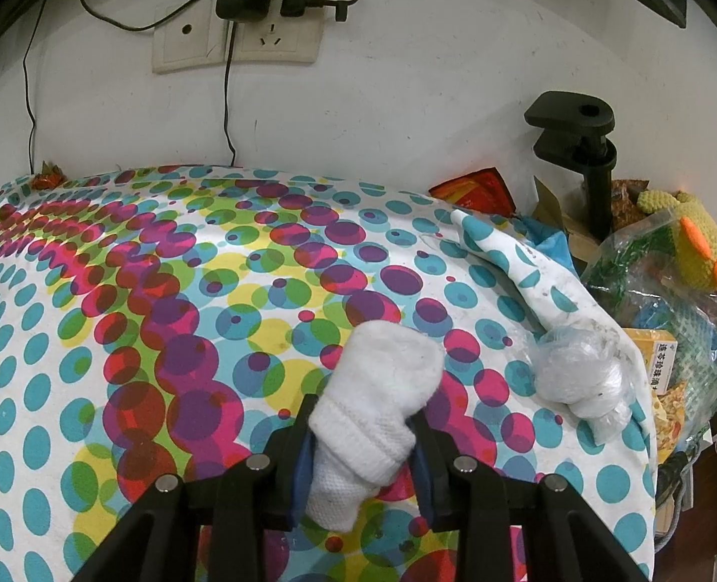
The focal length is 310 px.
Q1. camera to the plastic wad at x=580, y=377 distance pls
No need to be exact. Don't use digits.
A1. One hundred twenty-three millimetres

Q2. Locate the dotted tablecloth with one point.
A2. x=164, y=303

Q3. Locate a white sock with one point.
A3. x=384, y=373

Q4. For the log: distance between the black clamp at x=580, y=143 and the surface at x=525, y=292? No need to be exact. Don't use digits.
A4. One hundred fifty-eight millimetres

